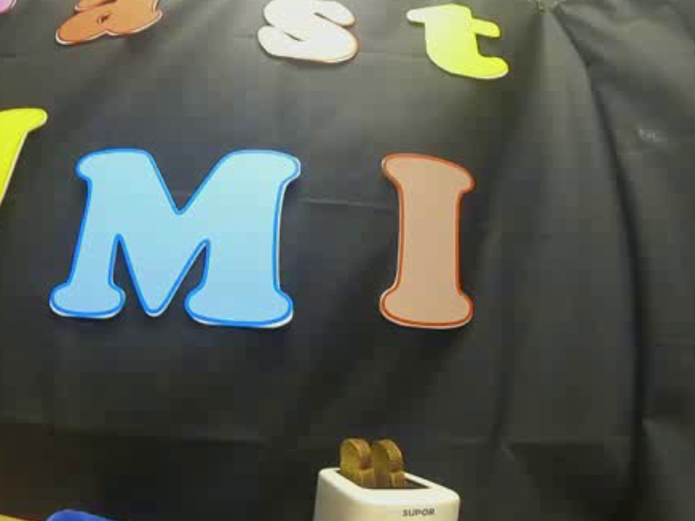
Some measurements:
### How far is the spot at pixel (486,353) from where the picture was taken? (Unit: m) Roughly is fine.
0.78

### How far does the spot at pixel (219,53) lie from the point of view of this shot? (Unit: m) Roughly is fine.
0.92

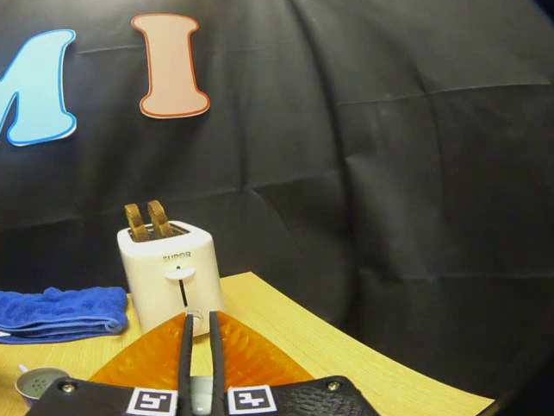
### How far is the spot at pixel (296,161) from where the picture was taken? (Unit: m) Roughly is fine.
0.59

### How far does the spot at pixel (407,135) lie from the point of view of this shot? (Unit: m) Roughly is fine.
0.46

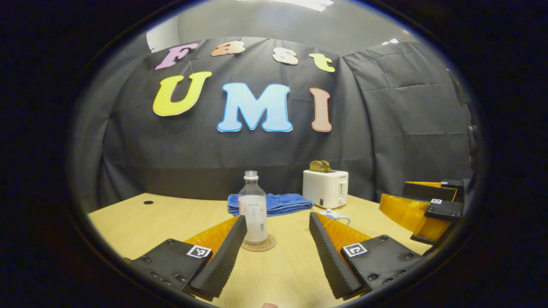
### How far is the spot at pixel (173,237) from where the picture was taken? (Unit: m) Roughly is fine.
0.23

### How far does the spot at pixel (335,250) lie from the point of view of this shot? (Unit: m) Roughly is fine.
0.07

